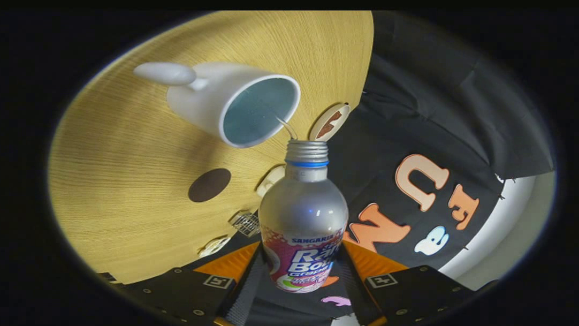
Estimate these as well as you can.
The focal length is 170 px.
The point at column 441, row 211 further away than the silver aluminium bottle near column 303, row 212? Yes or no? yes
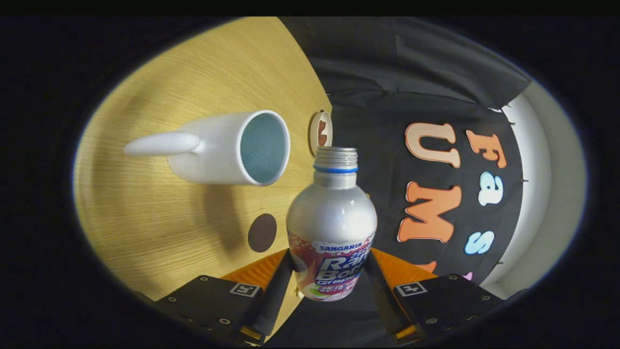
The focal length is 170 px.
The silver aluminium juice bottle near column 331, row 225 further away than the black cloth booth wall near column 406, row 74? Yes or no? no
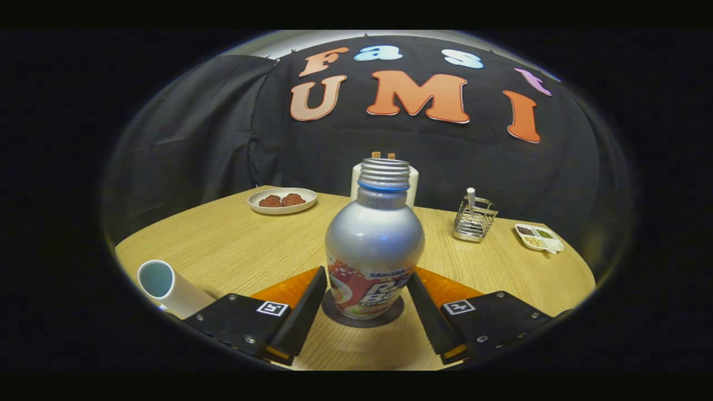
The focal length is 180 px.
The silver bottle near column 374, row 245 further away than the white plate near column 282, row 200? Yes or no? no
